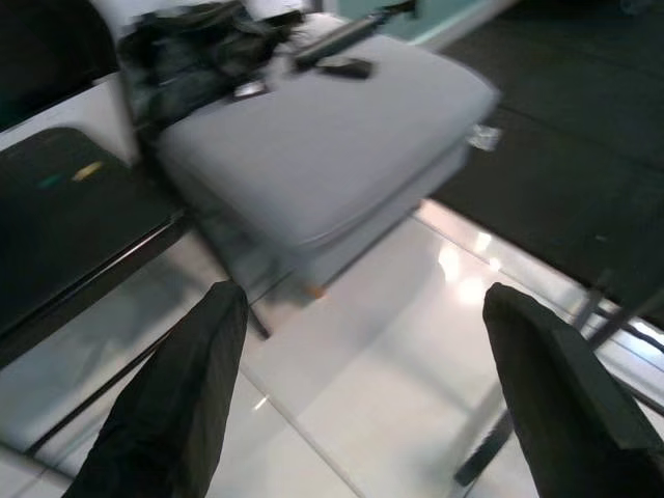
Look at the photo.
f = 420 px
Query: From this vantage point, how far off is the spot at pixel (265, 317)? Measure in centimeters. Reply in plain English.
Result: From the viewpoint of this photo, the spot at pixel (265, 317) is 91.7 cm away.
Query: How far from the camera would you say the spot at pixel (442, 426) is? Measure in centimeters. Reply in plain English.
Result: In camera coordinates, the spot at pixel (442, 426) has a depth of 75.4 cm.
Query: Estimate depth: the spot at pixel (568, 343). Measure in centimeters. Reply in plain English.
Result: From the lens, the spot at pixel (568, 343) is about 7.7 cm away.
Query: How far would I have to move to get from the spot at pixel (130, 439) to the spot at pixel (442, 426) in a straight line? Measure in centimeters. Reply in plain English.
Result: The distance of the spot at pixel (130, 439) from the spot at pixel (442, 426) is about 75.7 cm.
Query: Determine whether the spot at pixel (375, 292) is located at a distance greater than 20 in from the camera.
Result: Yes
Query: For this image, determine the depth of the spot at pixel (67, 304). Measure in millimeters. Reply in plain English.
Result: Along the camera's viewing axis, the spot at pixel (67, 304) is 539 mm out.
